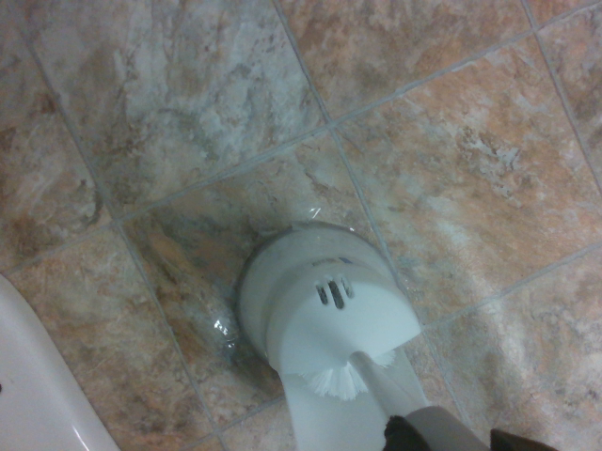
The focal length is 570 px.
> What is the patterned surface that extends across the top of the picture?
A tiled floor
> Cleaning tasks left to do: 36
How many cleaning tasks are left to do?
36 tasks
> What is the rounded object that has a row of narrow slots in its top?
It is a toilet brush holder.
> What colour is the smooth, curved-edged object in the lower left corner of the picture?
White
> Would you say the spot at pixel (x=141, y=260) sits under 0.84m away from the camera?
Yes
